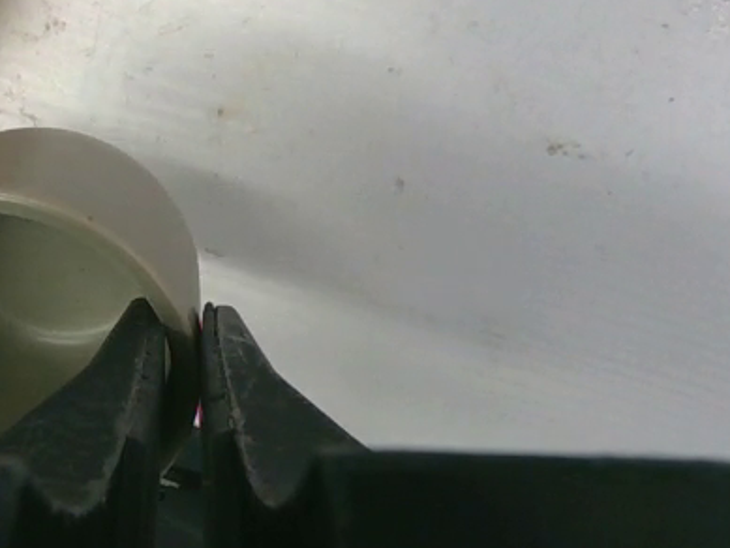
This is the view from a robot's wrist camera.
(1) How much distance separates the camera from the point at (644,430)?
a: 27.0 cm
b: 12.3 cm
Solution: a
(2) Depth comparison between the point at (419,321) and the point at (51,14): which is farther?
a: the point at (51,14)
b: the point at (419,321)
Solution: b
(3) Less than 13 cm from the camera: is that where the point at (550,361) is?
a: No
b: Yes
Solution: a
